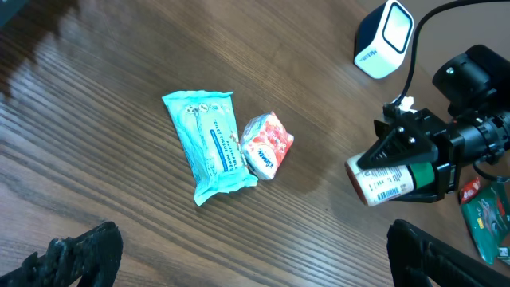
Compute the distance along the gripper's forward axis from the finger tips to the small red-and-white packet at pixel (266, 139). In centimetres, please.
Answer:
Still 21.4 cm.
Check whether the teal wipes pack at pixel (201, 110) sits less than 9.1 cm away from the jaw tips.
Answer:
no
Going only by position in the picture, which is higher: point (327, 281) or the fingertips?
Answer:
The fingertips are higher in the picture.
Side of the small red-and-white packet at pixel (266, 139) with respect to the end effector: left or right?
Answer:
Going by the photo, right.
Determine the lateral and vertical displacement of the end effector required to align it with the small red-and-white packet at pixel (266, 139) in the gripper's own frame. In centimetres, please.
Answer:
Move 1.3 cm to the right and 6.1 cm down.
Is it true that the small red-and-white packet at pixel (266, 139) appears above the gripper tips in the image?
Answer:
Yes.
